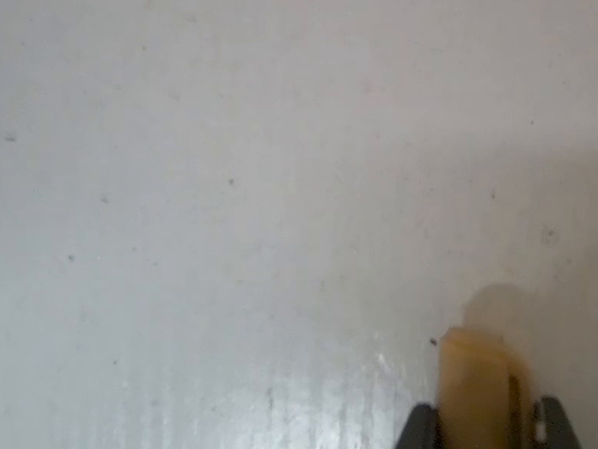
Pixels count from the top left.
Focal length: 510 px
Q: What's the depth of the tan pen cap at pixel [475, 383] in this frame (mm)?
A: Approximately 90 millimeters.
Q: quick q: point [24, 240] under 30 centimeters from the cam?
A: Yes.
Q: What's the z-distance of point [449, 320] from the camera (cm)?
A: Approximately 9.9 centimeters.
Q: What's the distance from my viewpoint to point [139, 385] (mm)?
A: Approximately 127 millimeters.
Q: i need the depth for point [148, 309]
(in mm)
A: Approximately 125 millimeters.
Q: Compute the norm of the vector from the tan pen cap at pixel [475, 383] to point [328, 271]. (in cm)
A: Approximately 3.5 centimeters.
